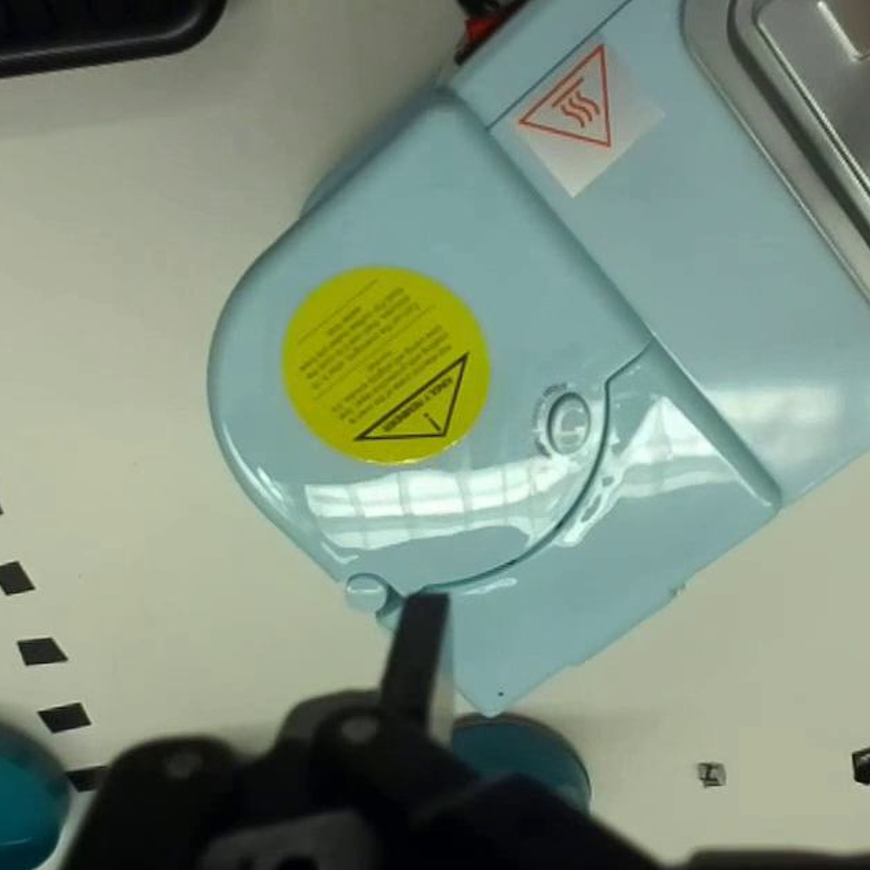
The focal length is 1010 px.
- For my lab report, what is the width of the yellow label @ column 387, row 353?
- 7 cm.
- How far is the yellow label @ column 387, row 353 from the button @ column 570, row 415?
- 6 cm.
